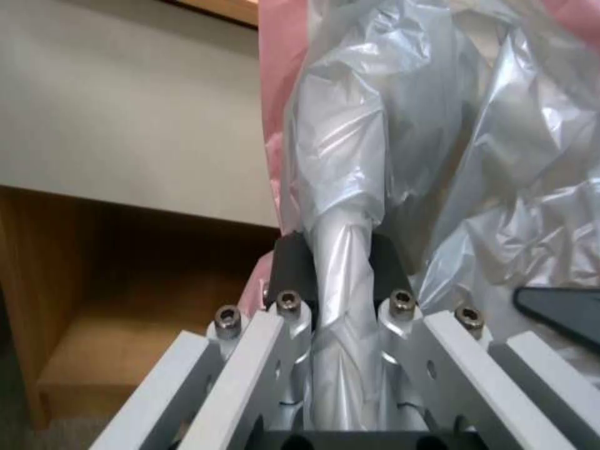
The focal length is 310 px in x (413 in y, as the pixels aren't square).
Find the distance between the surface at (x=285, y=286) and the camera. (Unit: cm) A rough figure will do.
11

How far away does the surface at (x=472, y=327) sit from the point where this was shot? (Unit: cm) A rough figure will do.
9

How far does the camera sit from the surface at (x=130, y=100)? (Unit: cm) A rough figure will do.
26

depth from camera for the surface at (x=126, y=50)
(Unit: cm) A rough figure will do.
24

Distance between the surface at (x=126, y=50) and the surface at (x=112, y=89) please
(Unit: cm) A rough figure will do.
3

